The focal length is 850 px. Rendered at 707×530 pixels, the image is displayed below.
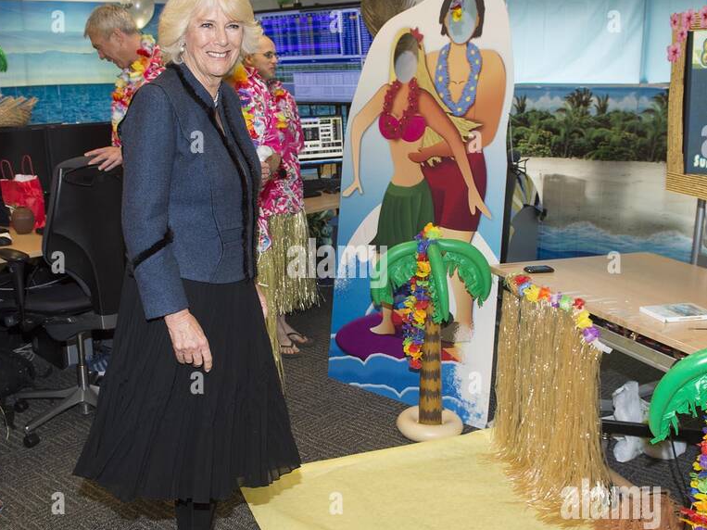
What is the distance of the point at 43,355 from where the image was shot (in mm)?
4443

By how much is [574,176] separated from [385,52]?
2.91m

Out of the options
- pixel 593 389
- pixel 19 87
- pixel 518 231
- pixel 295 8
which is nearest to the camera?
pixel 593 389

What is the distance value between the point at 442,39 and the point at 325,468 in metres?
1.77

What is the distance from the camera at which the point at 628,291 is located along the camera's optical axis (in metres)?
2.92

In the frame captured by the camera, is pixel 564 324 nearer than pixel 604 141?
Yes

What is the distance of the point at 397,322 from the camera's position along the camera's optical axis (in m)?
3.87

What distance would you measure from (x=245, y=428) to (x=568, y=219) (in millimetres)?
4726

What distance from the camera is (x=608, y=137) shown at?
19.4ft

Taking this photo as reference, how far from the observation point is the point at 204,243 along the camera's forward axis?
1937 mm

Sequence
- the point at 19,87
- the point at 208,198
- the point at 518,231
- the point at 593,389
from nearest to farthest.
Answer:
the point at 208,198 → the point at 593,389 → the point at 518,231 → the point at 19,87

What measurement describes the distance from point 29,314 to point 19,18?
5.78 m

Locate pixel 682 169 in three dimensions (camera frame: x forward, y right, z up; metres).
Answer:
(3.16, 1.20, 0.35)

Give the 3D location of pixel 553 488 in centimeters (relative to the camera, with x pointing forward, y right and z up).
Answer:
(293, 69, -78)

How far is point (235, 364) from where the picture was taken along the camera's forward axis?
6.67 ft

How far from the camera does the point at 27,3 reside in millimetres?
8311

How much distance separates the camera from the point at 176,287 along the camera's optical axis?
1870mm

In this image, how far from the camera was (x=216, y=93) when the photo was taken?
77.5 inches

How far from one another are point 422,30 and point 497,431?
167cm

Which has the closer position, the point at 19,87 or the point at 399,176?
the point at 399,176

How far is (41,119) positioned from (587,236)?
538 cm

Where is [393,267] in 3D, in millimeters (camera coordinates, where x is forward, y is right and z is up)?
(3402, 158, -11)

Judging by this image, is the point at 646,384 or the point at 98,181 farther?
the point at 646,384
